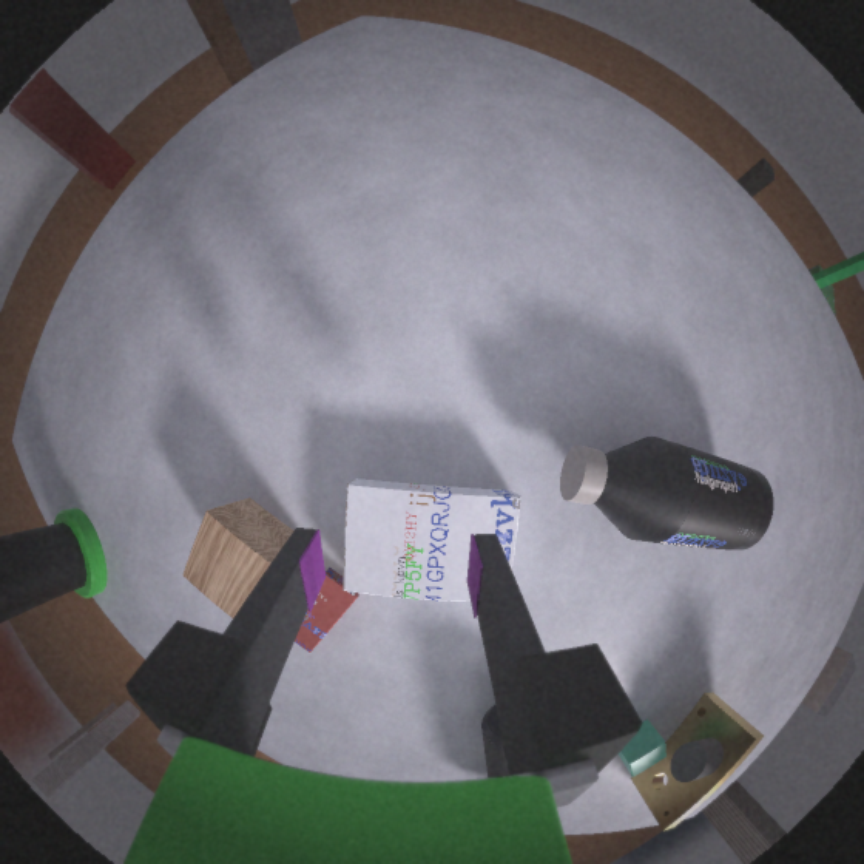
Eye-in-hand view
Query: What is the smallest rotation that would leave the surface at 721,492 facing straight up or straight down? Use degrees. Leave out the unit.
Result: 12
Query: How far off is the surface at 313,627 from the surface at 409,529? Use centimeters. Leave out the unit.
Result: 9.8
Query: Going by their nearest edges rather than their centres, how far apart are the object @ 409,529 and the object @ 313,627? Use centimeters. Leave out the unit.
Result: 0.5
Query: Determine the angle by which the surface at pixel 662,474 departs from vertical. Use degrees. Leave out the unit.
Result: 56
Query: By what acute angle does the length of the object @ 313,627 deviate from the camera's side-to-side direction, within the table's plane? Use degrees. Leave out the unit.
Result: 53
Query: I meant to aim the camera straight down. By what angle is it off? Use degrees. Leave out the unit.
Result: 2
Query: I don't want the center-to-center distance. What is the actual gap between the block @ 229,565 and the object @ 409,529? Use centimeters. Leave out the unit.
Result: 2.9
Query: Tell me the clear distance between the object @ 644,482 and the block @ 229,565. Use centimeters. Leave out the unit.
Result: 14.9
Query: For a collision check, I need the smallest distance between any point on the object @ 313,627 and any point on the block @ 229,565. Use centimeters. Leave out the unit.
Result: 1.5
